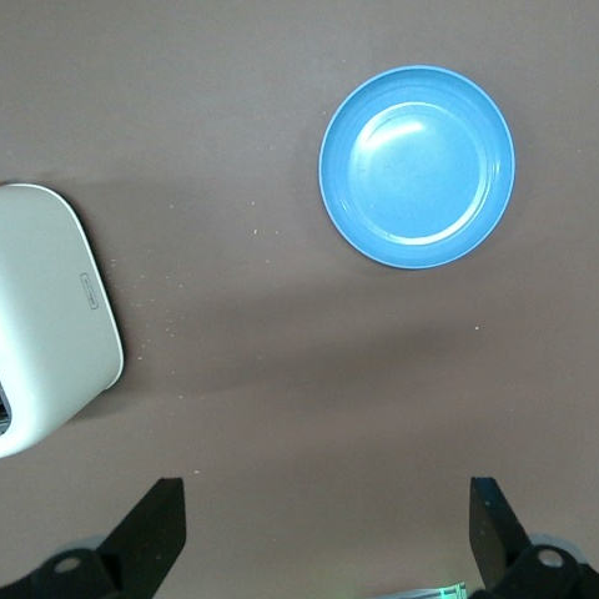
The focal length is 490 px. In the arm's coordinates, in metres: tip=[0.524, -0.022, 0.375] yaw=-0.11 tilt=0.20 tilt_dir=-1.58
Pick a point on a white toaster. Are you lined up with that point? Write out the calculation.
White toaster: pixel (38, 337)
Where the gripper would land: (342, 265)
Offset right in the picture ≈ -0.251 m
Offset up in the picture ≈ -0.026 m
Picture right, in the arm's axes = (cos(yaw), sin(yaw)) = (cos(-0.11), sin(-0.11)) = (0.994, -0.110)
Picture up, in the arm's axes = (-sin(yaw), cos(yaw)) = (0.110, 0.994)
Move = offset right × picture right + offset up × picture up = -0.251 × (0.994, -0.110) + (-0.026) × (0.110, 0.994) = (-0.252, 0.002) m
Goal = tip + move = (0.524, -0.022) + (-0.252, 0.002) = (0.272, -0.020) m
Distance to move = √((-0.252)² + 0.002²) = 0.252 m
Lined up (within 0.02 m)? 0.252 ≥ 0.02, so no
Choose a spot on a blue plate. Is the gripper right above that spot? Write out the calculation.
Blue plate: pixel (418, 150)
Where the gripper would land: (342, 265)
Offset right in the picture ≈ 0.081 m
Offset up in the picture ≈ 0.119 m
Picture right, in the arm's axes = (cos(yaw), sin(yaw)) = (cos(-0.11), sin(-0.11)) = (0.994, -0.110)
Picture up, in the arm's axes = (-sin(yaw), cos(yaw)) = (0.110, 0.994)
Move = offset right × picture right + offset up × picture up = 0.081 × (0.994, -0.110) + 0.119 × (0.110, 0.994) = (0.094, 0.109) m
Goal = tip + move = (0.524, -0.022) + (0.094, 0.109) = (0.618, 0.087) m
Distance to move = √(0.094² + 0.109²) = 0.144 m
Lined up (within 0.02 m)? 0.144 ≥ 0.02, so no
